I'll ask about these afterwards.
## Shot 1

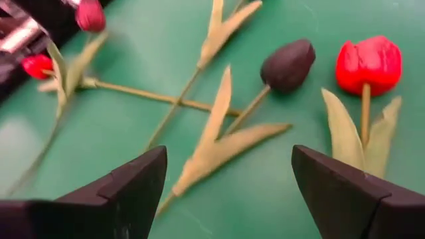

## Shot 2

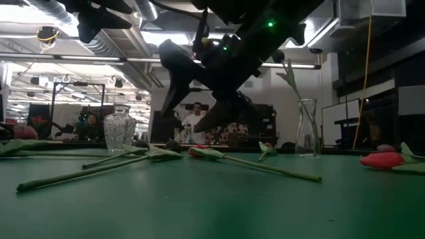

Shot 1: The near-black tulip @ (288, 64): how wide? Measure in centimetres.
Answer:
Approx. 4.2 centimetres
